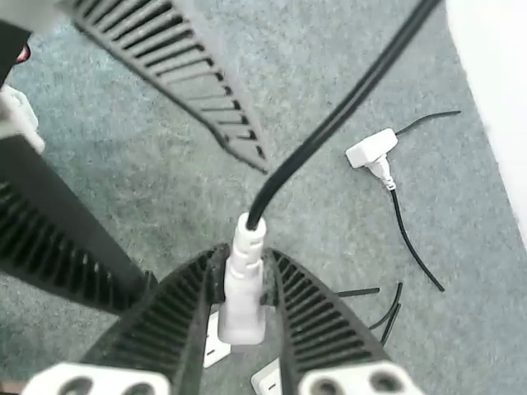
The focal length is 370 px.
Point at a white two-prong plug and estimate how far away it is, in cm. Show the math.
Location: (241, 290)
Edge pixels: (224, 278), (263, 280)
Span in the image = √((263 − 224)² + (280 − 278)²) = 39 px
Physical span ≈ 1.1 cm
Depth = focal length × physical span ÷ span in the image = 370 × 1.1 ÷ 39 = 10.4 cm
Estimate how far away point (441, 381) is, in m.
0.375
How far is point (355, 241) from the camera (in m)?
0.367
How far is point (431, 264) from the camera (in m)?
0.398
